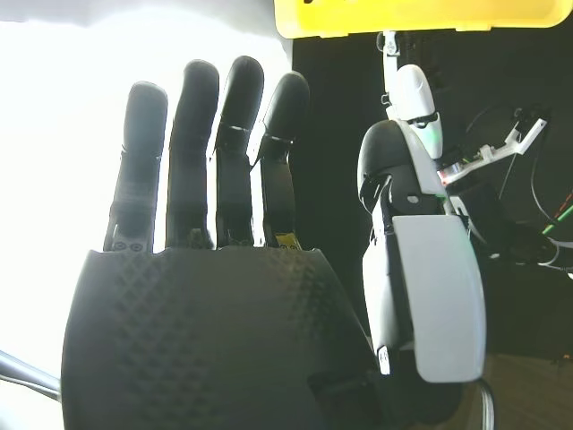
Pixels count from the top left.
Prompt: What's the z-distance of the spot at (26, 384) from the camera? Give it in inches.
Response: 11.1 inches

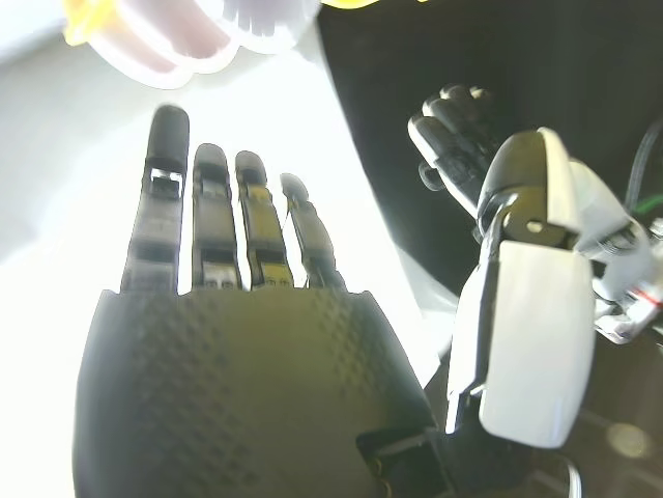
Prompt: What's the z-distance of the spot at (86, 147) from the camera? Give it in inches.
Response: 11.6 inches

